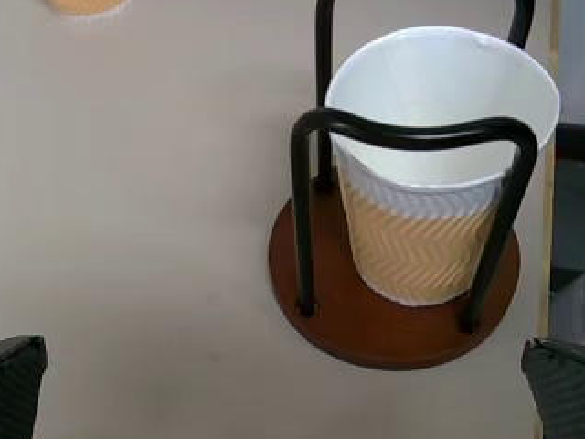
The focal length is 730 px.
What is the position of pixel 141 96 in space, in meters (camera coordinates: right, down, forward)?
(-0.081, -0.066, 0.389)

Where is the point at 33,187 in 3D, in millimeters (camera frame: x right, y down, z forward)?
(-130, -17, 356)

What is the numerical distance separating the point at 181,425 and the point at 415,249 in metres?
0.12

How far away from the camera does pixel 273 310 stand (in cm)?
31.1

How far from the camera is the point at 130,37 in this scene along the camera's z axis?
0.42m

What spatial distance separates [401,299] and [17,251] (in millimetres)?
179

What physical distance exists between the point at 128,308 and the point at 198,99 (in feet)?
0.41

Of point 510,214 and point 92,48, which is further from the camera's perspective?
point 92,48

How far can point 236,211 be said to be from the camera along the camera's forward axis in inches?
13.45

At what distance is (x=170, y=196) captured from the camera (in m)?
0.35

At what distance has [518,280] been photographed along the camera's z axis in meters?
0.31

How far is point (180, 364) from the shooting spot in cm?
29.7

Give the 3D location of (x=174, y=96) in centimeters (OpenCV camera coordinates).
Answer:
(-6.3, -6.5, 38.7)

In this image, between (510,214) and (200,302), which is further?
(200,302)

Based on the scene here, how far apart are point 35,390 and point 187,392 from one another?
199 millimetres

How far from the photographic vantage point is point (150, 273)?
12.75 inches

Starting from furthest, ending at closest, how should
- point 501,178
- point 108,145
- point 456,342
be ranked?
point 108,145 > point 456,342 > point 501,178

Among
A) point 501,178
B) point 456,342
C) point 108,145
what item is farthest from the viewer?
point 108,145

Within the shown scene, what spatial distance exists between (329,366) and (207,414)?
0.176ft

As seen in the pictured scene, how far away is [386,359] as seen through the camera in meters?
0.29

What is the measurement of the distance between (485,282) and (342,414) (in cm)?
7.4

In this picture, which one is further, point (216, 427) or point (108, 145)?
point (108, 145)

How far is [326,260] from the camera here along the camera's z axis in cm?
31.5
